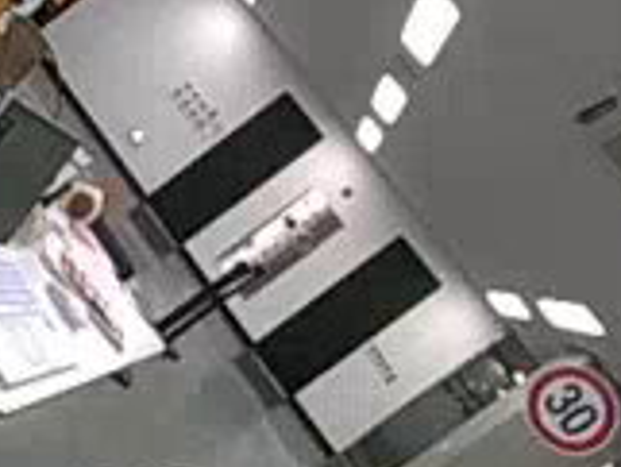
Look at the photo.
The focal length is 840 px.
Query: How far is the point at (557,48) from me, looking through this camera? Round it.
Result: The point at (557,48) sits about 4.32 meters away.
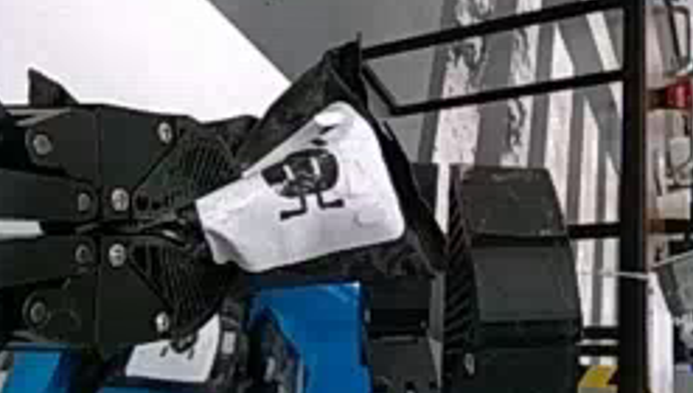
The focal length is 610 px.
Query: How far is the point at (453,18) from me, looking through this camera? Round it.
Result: The point at (453,18) sits about 2.84 meters away.
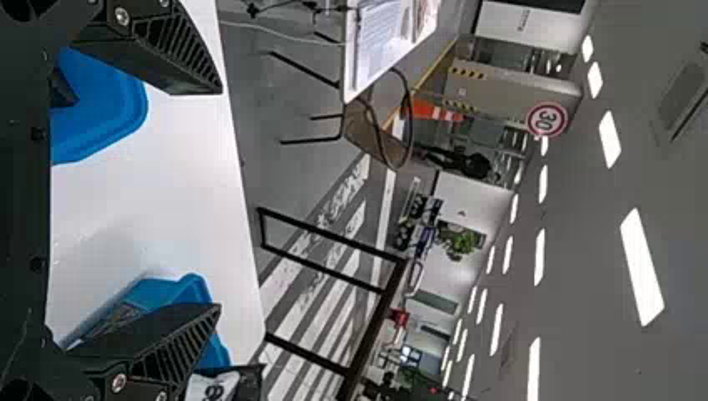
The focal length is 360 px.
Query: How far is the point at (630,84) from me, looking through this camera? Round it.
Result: The point at (630,84) sits about 4.82 meters away.
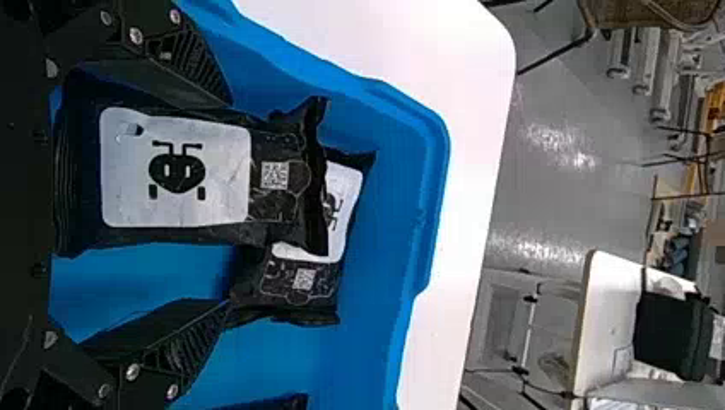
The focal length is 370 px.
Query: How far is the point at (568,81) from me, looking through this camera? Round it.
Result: The point at (568,81) sits about 2.28 meters away.
